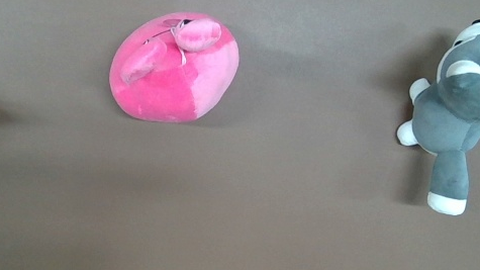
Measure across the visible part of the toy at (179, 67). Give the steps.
True size: about 17.0 cm
Opposite edges: (111, 67), (236, 67)
Size in pixels = 236 - 111 = 125 px
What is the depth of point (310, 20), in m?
0.621
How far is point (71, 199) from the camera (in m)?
0.674
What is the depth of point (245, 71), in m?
0.635
